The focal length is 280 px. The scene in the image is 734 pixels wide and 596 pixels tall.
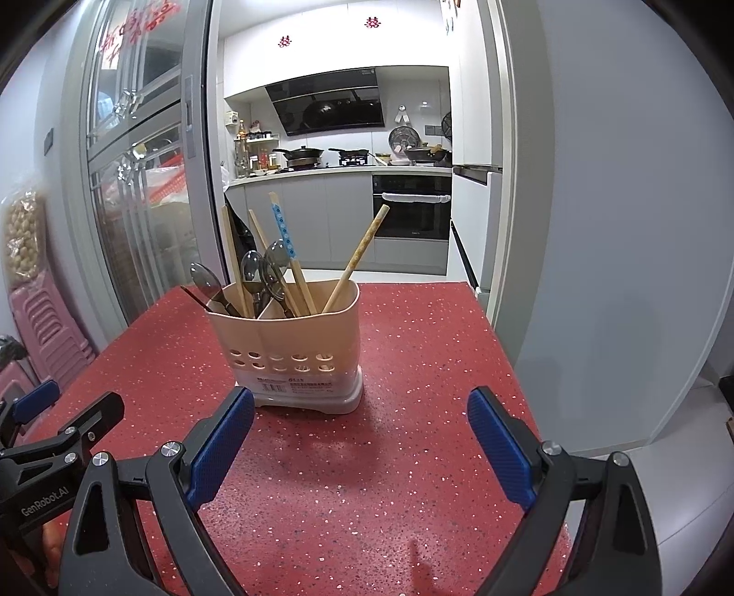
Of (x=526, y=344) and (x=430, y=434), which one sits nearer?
(x=430, y=434)

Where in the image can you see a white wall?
(620, 229)

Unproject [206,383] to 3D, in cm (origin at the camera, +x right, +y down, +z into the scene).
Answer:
(-21.4, 9.8, 34.6)

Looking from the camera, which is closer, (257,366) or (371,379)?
(257,366)

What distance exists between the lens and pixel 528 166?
331 millimetres

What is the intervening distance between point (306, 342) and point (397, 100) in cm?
236.6

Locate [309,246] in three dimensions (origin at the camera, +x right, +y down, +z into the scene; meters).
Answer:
(-0.384, -0.515, 2.106)

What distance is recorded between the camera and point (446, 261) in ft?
6.306

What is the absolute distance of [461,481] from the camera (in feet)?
0.713

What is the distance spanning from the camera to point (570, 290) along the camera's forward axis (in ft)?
1.332

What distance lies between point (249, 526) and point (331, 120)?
8.315 ft

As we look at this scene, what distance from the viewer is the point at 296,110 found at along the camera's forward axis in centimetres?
192.0

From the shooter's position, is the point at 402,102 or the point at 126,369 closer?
the point at 126,369

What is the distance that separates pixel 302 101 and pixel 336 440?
98.69 inches

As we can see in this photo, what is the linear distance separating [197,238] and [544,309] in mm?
781

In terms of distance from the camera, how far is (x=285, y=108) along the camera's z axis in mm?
1873

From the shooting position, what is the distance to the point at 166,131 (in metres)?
0.477

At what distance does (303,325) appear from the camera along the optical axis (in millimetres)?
241

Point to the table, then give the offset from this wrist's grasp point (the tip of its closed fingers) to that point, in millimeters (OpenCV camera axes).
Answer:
(413,349), offset (76, 15, 270)
